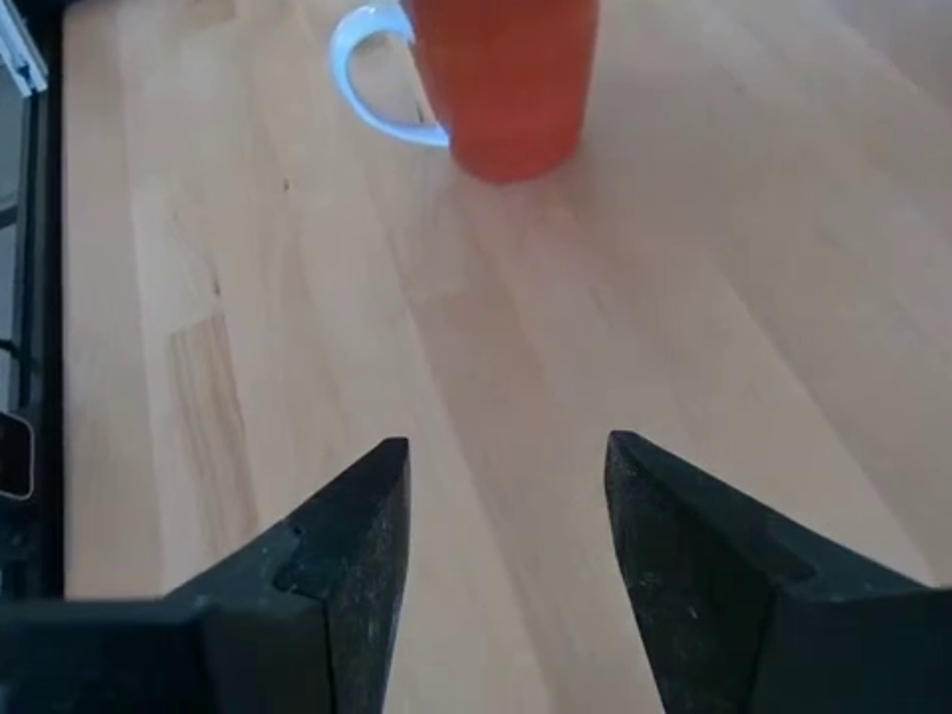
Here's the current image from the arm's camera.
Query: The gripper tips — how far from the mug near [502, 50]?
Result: 0.225 m.
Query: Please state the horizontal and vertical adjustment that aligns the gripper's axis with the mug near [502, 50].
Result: Right: 0.012 m, up: 0.084 m.
